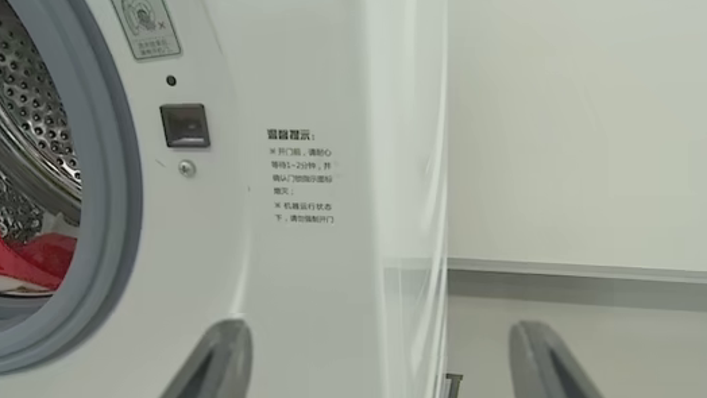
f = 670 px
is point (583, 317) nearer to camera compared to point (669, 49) no
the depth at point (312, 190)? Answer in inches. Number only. 12
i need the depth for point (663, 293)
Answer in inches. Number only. 41
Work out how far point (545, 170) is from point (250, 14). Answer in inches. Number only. 28
